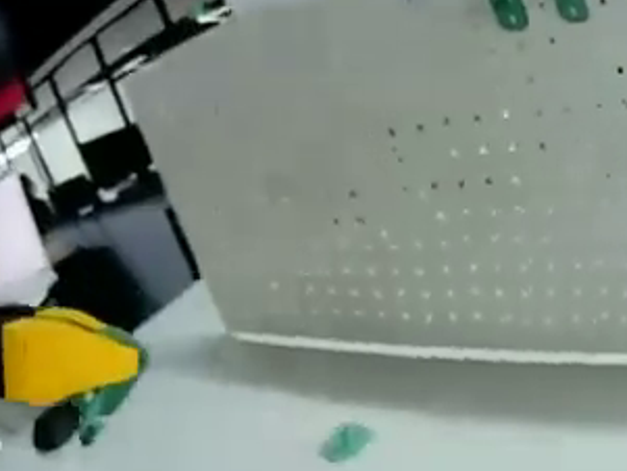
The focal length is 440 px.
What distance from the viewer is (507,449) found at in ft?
1.007

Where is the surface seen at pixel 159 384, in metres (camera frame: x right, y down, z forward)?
(-0.197, 0.195, 0.527)

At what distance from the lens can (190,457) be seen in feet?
1.277

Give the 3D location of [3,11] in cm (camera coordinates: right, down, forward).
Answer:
(-48.5, -40.7, 54.2)

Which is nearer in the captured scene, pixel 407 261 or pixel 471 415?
pixel 471 415

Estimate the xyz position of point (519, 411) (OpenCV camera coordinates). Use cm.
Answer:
(19.1, 14.3, 33.9)

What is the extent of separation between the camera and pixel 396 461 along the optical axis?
33.1cm

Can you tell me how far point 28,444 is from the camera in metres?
0.450

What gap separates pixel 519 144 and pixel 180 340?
20.86 inches

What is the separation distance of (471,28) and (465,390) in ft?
1.019

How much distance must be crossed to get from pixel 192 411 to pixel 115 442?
10.1 centimetres

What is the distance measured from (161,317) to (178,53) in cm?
47.8

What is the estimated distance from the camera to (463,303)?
0.408 metres

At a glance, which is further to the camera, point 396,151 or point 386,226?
point 386,226

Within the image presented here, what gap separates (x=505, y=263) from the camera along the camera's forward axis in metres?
0.372

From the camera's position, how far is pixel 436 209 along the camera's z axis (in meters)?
0.383

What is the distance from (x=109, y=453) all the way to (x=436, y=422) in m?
0.353

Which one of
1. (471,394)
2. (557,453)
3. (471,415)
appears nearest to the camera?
(557,453)

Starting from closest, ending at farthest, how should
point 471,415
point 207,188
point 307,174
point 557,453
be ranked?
point 557,453 → point 471,415 → point 307,174 → point 207,188

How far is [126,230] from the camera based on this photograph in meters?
2.491

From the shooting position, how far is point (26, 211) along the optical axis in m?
0.736

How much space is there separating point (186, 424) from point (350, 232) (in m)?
0.273

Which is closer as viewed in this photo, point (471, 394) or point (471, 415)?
point (471, 415)
